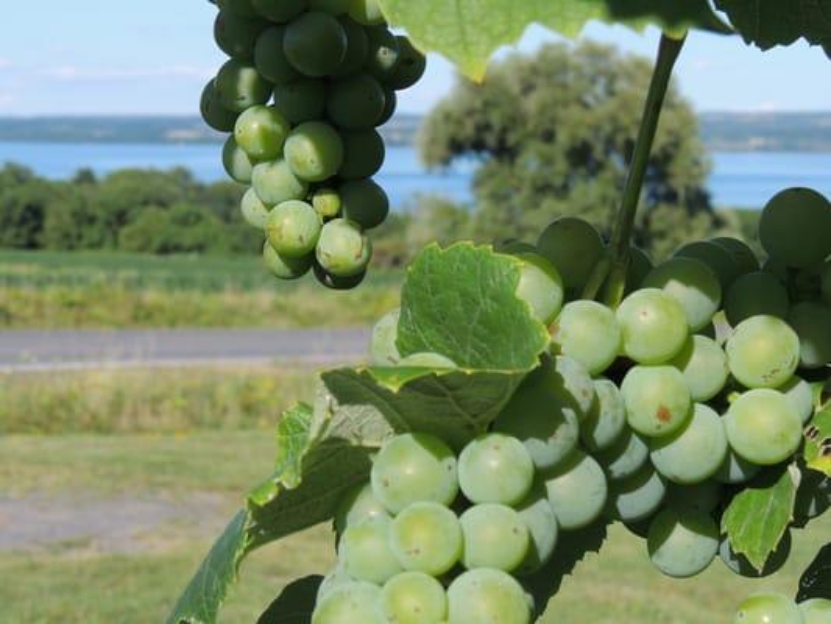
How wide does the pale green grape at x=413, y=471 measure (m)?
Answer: 0.014 meters
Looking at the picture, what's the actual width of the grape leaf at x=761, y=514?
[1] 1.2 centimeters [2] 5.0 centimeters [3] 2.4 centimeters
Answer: [1] 1.2 centimeters
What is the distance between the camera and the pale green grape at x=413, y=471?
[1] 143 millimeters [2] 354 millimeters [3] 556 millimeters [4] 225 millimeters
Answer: [2] 354 millimeters
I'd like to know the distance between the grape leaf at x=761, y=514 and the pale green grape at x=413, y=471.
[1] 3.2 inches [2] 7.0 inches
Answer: [1] 3.2 inches
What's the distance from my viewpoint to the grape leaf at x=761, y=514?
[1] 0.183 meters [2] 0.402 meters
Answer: [2] 0.402 meters
